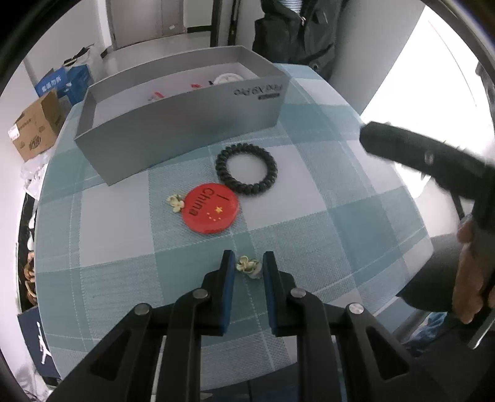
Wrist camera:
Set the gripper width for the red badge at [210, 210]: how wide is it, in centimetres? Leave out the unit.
4.0

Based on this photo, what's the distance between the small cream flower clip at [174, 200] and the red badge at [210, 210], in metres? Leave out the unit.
0.029

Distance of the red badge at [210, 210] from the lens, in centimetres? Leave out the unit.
13.5

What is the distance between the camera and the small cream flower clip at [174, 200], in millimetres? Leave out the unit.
136

